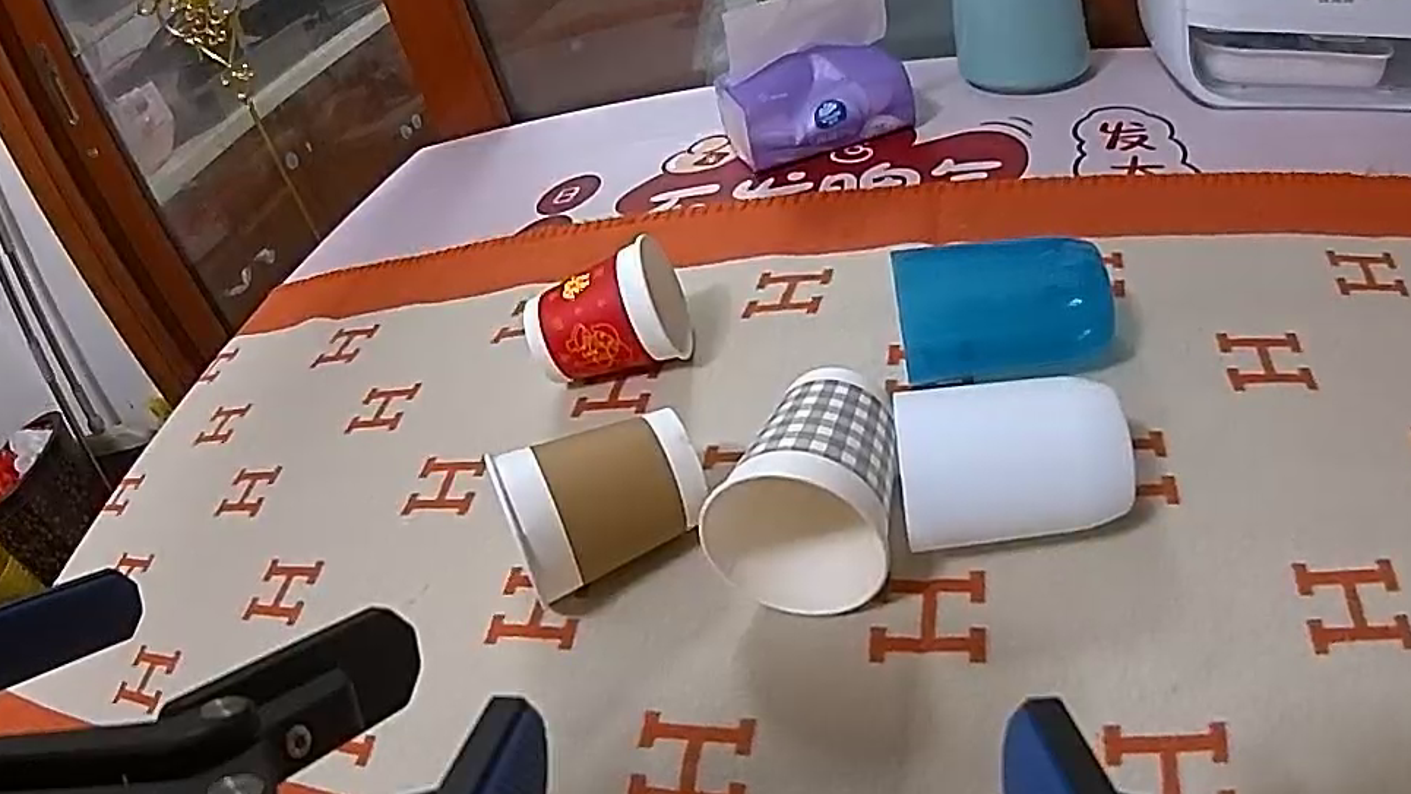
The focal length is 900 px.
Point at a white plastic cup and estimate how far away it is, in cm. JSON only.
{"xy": [993, 458], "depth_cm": 32.8}
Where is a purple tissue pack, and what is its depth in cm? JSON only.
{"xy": [807, 103], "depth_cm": 62.2}
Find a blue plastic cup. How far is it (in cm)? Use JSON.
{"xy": [1009, 307], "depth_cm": 39.3}
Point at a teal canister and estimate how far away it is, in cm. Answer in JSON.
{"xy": [1018, 16], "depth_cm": 61.3}
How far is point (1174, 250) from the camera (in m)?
0.473
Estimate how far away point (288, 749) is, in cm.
11.0
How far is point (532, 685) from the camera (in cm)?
36.3
